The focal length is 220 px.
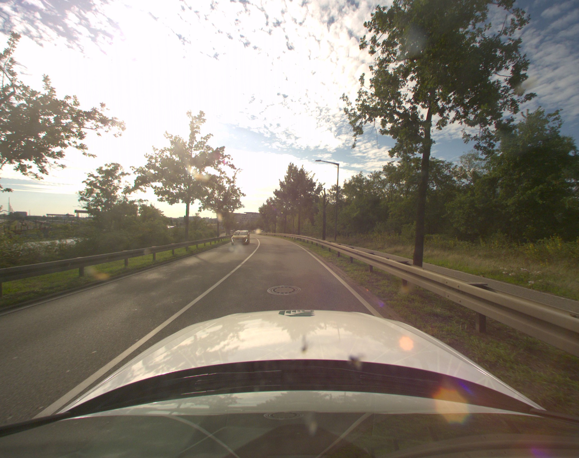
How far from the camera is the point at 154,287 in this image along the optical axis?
6.11 meters

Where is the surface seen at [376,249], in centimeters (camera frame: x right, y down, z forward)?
(571, 148, 1499)

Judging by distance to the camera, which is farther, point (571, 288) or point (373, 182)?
point (373, 182)

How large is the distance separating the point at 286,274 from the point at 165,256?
27.6 feet

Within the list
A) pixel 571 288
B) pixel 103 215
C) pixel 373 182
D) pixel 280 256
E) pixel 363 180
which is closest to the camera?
pixel 571 288

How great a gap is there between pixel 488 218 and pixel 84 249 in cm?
2623

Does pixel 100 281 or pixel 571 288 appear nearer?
pixel 571 288

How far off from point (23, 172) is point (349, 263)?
38.2 ft

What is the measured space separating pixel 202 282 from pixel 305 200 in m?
23.6

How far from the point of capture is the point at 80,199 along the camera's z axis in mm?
16117

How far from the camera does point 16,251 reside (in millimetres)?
9388

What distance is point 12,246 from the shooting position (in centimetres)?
875

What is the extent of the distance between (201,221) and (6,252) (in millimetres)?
36235

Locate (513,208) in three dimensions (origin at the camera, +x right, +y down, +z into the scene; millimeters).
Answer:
(14933, -1271, 14716)

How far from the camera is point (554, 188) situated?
13737 millimetres

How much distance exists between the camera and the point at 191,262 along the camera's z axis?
35.1ft

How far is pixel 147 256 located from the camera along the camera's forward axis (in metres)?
12.1

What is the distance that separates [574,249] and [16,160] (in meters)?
20.0

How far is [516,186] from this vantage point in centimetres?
1612

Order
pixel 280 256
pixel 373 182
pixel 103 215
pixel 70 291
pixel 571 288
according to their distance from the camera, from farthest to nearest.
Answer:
1. pixel 373 182
2. pixel 103 215
3. pixel 280 256
4. pixel 70 291
5. pixel 571 288

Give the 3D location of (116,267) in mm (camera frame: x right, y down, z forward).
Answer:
(-7129, 1582, 8724)

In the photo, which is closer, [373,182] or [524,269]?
[524,269]

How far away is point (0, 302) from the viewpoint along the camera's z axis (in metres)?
4.53
